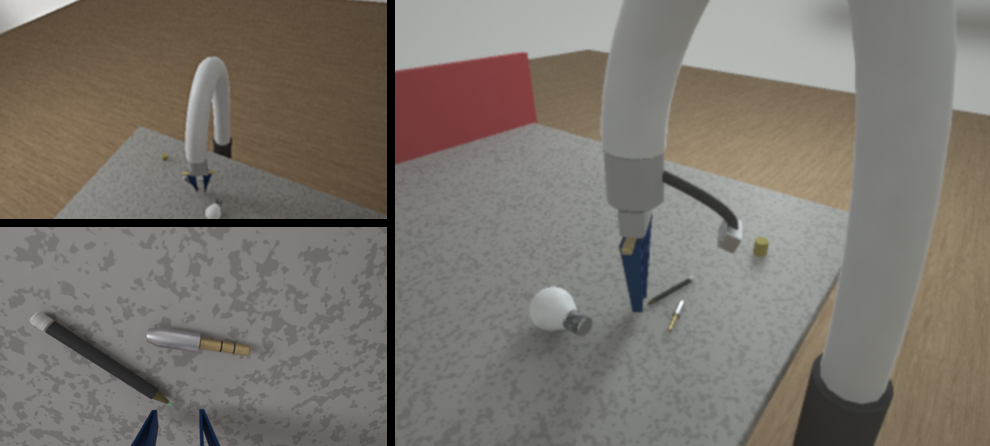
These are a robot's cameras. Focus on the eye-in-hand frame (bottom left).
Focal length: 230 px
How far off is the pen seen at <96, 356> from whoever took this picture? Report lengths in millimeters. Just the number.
133
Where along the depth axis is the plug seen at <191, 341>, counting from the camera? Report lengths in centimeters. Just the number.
12.6
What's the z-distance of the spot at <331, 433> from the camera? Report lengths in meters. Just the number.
0.170
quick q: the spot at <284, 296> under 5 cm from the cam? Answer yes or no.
no
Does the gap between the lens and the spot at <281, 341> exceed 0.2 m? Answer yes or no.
no
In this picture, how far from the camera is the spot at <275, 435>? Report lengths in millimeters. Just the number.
170
